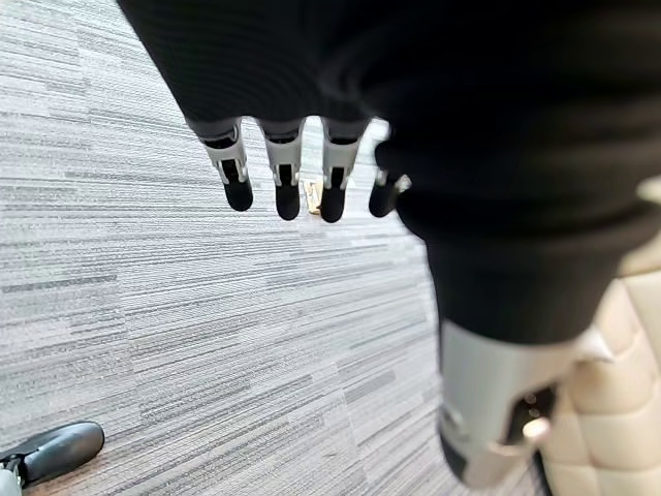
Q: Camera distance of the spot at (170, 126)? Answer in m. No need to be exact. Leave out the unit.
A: 0.63
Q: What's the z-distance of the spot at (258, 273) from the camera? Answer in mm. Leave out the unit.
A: 689
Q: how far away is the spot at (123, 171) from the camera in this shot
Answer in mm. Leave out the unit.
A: 562
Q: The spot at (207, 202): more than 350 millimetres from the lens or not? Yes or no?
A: yes
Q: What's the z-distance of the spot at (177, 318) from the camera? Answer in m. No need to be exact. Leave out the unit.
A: 0.57
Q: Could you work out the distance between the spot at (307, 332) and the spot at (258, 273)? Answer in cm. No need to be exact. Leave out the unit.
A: 17
